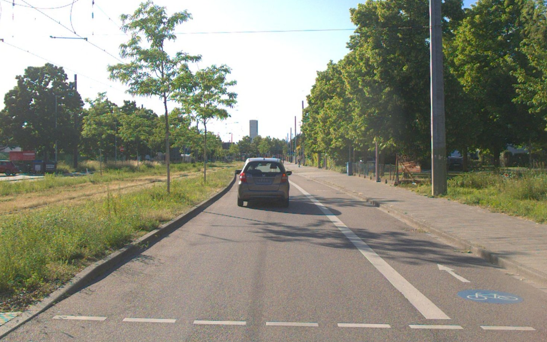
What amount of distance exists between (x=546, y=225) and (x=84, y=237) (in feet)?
31.9

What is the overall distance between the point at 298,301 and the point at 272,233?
233 inches

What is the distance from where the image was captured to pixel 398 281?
26.1 feet

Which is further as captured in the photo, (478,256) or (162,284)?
(478,256)

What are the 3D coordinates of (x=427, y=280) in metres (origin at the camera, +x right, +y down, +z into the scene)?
(2.06, 1.39, 8.06)

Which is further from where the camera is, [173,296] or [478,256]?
[478,256]

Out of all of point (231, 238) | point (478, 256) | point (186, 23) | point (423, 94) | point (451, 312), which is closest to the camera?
point (451, 312)

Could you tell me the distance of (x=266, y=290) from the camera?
7.26m

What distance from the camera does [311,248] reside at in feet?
35.5

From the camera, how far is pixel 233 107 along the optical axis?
29.9 metres

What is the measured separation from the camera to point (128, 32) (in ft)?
57.7

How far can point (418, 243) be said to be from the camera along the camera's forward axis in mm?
11743

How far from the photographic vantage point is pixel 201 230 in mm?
13132

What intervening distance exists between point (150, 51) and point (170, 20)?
50.0 inches

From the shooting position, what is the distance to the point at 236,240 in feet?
38.1

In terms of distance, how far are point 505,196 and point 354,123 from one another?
60.1 feet

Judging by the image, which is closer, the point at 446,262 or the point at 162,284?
the point at 162,284

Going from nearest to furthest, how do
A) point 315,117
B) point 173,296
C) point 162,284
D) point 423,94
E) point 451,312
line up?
point 451,312
point 173,296
point 162,284
point 423,94
point 315,117

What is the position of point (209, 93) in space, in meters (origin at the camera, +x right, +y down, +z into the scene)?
(-3.07, -3.56, 28.95)

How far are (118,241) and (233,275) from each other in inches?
97.7

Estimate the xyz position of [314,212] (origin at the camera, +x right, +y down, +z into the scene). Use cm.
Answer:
(123, 117, 1794)

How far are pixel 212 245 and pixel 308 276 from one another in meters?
3.14

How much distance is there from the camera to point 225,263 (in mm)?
9061
